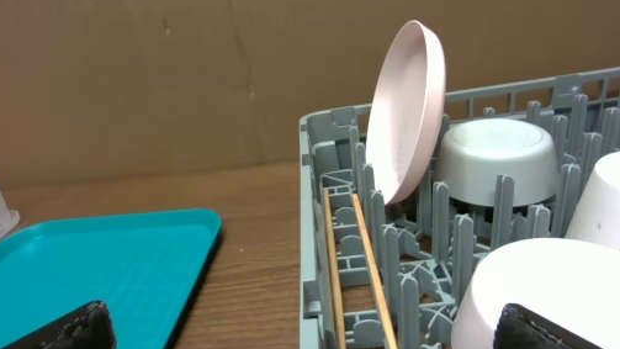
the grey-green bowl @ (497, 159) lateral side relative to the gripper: Right
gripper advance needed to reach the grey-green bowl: 25 cm
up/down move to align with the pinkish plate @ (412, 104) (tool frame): Down by 3 cm
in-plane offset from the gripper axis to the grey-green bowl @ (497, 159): Right by 17 cm / down by 6 cm
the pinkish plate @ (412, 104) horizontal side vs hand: Right
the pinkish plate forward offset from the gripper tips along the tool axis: 35 cm
